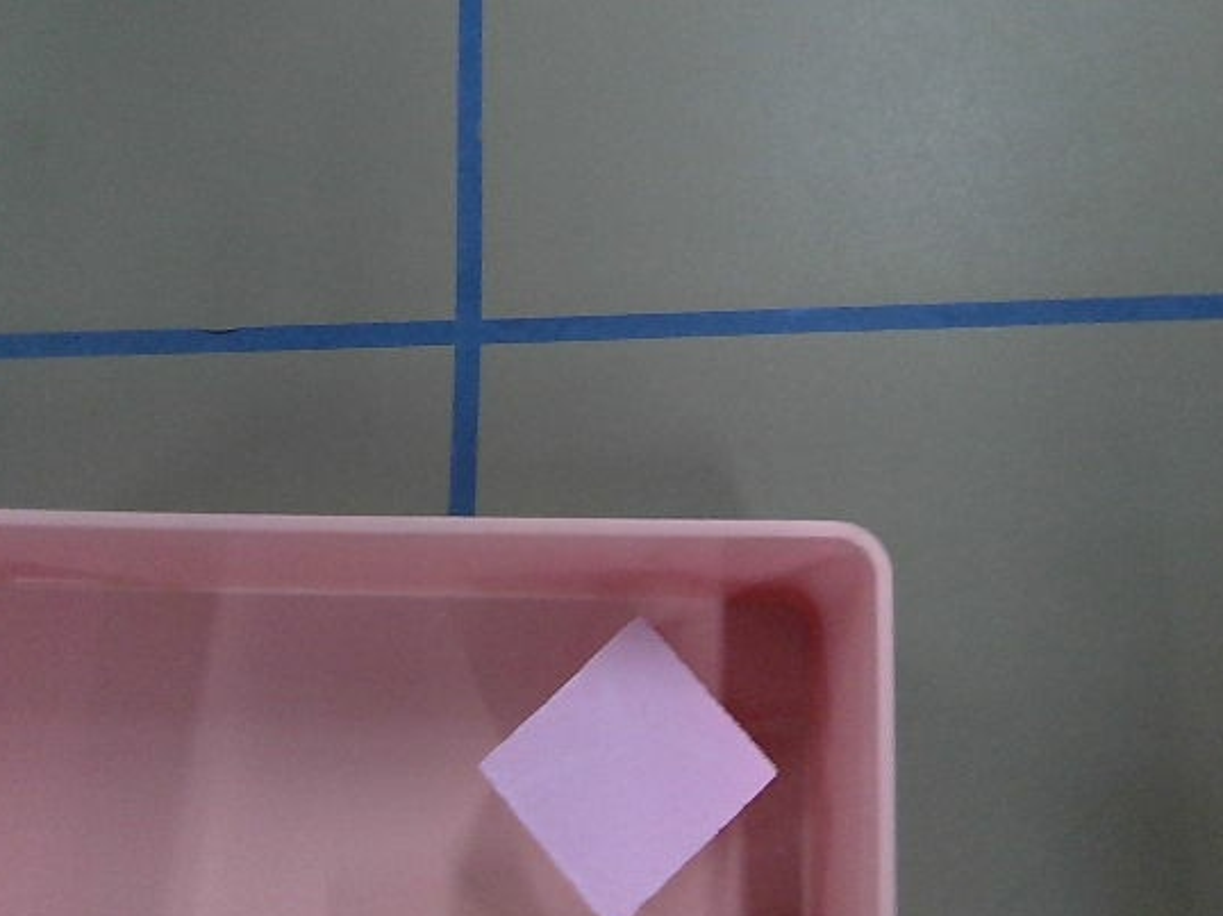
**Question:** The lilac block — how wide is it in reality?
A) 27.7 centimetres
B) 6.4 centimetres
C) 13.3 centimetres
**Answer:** B

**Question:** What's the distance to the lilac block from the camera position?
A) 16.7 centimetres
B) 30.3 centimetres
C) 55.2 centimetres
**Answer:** B

